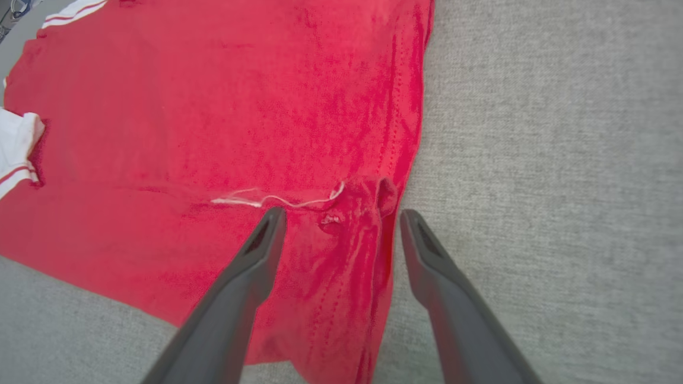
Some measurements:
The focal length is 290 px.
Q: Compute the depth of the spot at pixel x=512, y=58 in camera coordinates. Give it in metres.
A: Approx. 0.131 metres.
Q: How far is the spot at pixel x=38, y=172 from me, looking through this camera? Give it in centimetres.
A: Approx. 21.9 centimetres.
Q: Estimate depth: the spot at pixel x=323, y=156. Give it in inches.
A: Approx. 5.6 inches.
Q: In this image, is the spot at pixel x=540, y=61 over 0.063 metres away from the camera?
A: Yep.
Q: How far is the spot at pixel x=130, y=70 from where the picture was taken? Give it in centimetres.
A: Approx. 21.6 centimetres.
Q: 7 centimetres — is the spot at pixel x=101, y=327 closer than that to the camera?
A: Nope.
